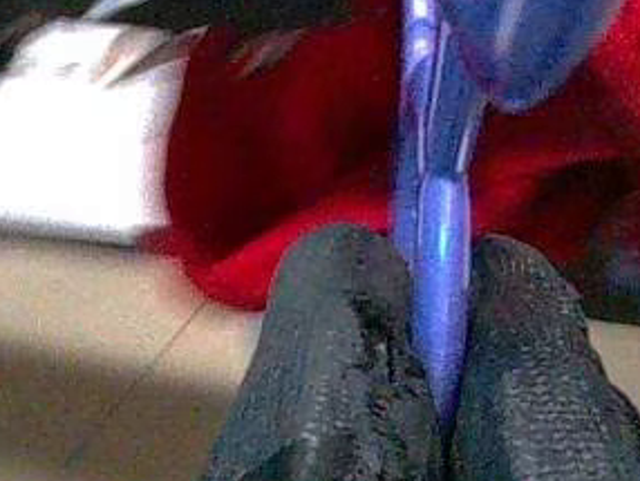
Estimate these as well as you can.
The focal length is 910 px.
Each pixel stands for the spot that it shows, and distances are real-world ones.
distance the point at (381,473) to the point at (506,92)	2.7 cm
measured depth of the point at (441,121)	8.3 cm
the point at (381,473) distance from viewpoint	6.1 cm
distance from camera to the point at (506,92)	6.0 cm
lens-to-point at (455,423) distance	7.2 cm
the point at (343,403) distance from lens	6.4 cm
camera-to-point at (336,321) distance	7.1 cm
